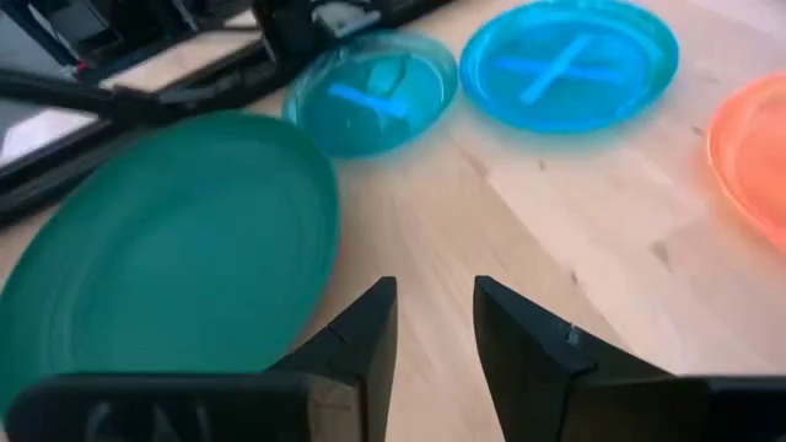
For the TCP to aim directly at the translucent round cyan-blue plastic plate at (x=571, y=60), the required in-plane correction is 12.7 cm right and 6.6 cm up.
The along-axis distance from the fingertips to the translucent round cyan-blue plastic plate at (x=571, y=60) works out to 24.0 cm.
